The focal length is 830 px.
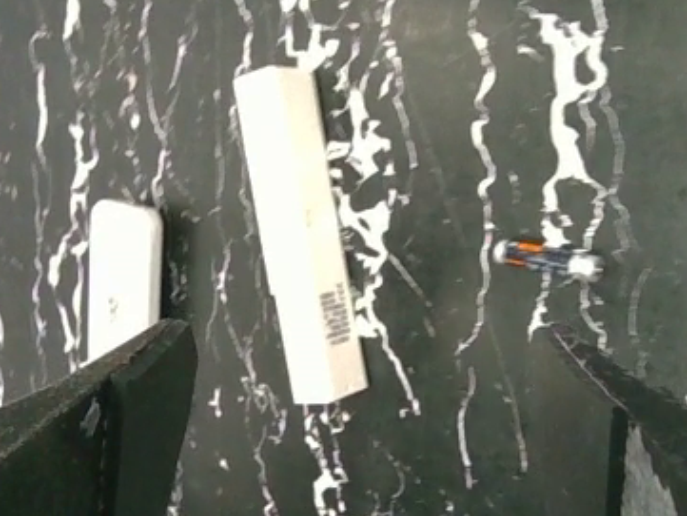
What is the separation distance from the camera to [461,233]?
1.135 feet

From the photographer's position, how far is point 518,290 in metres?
0.333

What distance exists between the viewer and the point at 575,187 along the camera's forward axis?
31.1 centimetres

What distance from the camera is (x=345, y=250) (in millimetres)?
388

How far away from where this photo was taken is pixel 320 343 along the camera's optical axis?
1.212 feet

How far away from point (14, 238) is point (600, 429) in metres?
0.538

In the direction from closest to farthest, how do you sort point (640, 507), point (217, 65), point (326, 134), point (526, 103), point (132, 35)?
point (640, 507) → point (526, 103) → point (326, 134) → point (217, 65) → point (132, 35)

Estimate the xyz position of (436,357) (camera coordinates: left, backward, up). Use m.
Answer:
(-0.042, -0.363, -0.043)

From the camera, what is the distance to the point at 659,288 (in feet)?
0.969

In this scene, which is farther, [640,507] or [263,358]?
[263,358]

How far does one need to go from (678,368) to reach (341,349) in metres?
0.148

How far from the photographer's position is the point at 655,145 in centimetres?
28.9

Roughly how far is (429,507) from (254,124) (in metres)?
0.191

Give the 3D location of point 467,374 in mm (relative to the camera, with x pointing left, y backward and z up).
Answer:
(-54, -354, -50)

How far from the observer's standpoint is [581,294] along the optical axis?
1.034ft

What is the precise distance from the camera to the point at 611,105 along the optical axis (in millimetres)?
298

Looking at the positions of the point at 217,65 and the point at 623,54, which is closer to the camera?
the point at 623,54

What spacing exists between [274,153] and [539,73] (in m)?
0.122

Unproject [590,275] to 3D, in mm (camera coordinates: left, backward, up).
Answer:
(-93, -303, -6)

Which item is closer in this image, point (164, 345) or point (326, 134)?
point (164, 345)

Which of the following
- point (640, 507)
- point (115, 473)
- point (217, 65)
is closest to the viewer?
point (640, 507)

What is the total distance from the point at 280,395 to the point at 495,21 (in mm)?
215

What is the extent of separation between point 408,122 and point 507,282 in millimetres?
81
